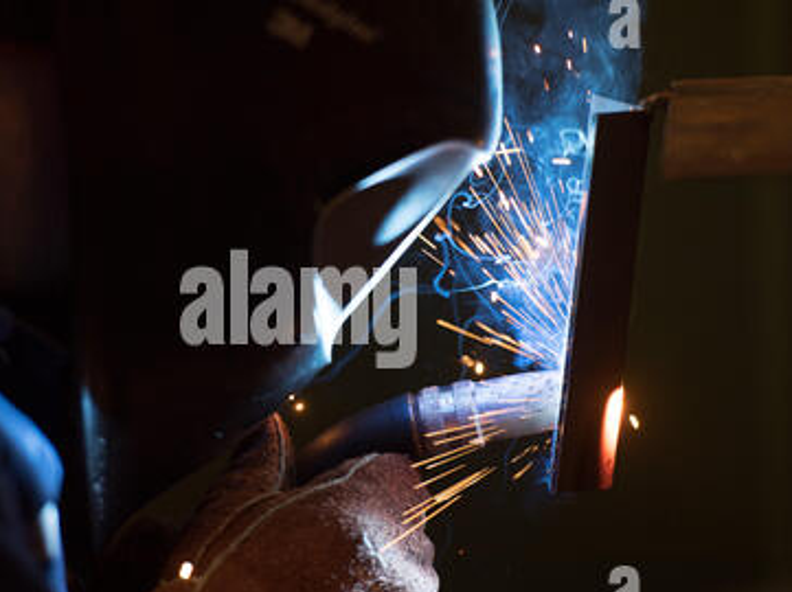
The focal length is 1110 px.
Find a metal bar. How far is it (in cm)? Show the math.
Position in the image: (602, 305)
Edges: (580, 490), (624, 112)
Apparent size = sqrt((624 - 580)^2 + (490 - 112)^2) = 381 px
True size ≈ 15.2 cm
Distance = focal length * true size / apparent size = 1110 * 15.2 / 381 = 44.3 cm
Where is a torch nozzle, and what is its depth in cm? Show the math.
Position in the image: (439, 419)
Edges: (297, 457), (560, 393)
Apparent size = sqrt((560 - 297)^2 + (457 - 393)^2) = 271 px
True size ≈ 13.8 cm
Distance = focal length * true size / apparent size = 1110 * 13.8 / 271 = 56.5 cm
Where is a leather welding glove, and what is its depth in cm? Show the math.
Position in the image: (301, 549)
Edges: (170, 560), (428, 540)
Apparent size = sqrt((428 - 170)^2 + (560 - 540)^2) = 259 px
True size ≈ 11.4 cm
Distance = focal length * true size / apparent size = 1110 * 11.4 / 259 = 48.9 cm
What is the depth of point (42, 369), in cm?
34.3
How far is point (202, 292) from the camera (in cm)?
33.0
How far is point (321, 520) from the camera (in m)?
0.492
